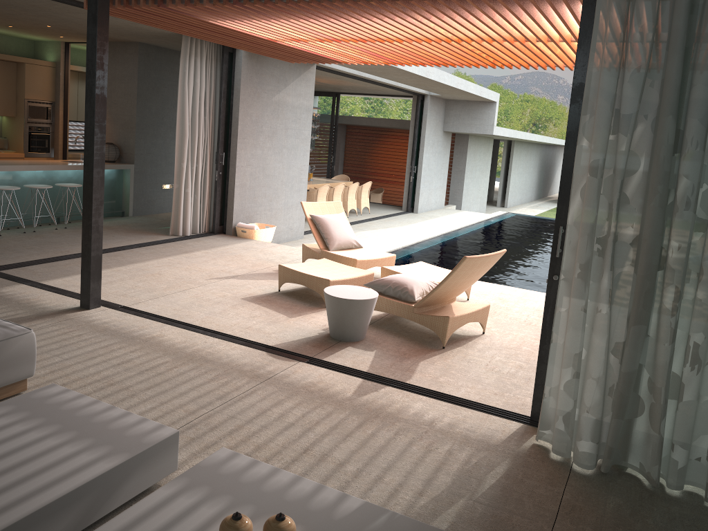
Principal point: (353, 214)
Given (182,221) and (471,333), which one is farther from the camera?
(182,221)

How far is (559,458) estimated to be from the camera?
346cm

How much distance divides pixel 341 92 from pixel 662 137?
1598cm

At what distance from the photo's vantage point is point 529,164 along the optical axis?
3017 cm

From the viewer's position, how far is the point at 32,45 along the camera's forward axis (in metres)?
11.4

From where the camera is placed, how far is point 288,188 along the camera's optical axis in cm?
1094

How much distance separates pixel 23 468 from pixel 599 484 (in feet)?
9.10

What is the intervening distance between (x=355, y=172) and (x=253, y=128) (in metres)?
13.2

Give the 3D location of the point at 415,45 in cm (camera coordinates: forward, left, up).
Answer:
(684, -69, 189)

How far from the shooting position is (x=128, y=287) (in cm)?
627

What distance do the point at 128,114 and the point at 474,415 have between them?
8540 mm

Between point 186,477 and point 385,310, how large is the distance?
10.5 ft

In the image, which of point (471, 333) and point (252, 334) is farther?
point (471, 333)

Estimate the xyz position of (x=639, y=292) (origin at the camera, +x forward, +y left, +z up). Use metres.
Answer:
(3.20, -1.49, -0.41)

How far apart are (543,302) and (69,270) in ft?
17.5

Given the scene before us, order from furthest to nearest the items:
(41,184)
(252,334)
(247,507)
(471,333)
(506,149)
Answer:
1. (506,149)
2. (41,184)
3. (471,333)
4. (252,334)
5. (247,507)

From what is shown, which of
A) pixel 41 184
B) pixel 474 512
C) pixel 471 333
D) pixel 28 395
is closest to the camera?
pixel 474 512

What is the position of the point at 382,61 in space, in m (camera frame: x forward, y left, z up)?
(8.49, -0.39, 2.13)

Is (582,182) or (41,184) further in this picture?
(41,184)

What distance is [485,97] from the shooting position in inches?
635

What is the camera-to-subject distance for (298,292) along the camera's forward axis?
6.59m

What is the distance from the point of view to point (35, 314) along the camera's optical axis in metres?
5.15

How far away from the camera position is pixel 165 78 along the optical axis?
10.9m
